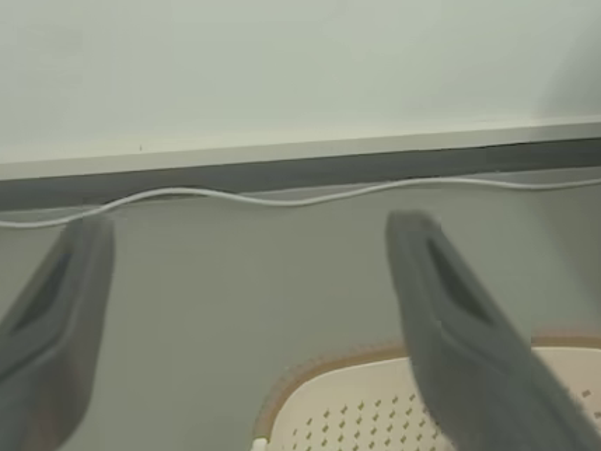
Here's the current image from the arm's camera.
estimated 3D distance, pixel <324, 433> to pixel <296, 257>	28.3 cm
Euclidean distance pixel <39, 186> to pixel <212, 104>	22.2 cm
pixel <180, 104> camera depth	73.6 cm
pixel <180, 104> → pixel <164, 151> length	6.3 cm
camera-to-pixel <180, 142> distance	77.1 cm
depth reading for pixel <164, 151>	76.8 cm
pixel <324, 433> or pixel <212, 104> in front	pixel <324, 433>
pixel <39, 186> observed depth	76.9 cm
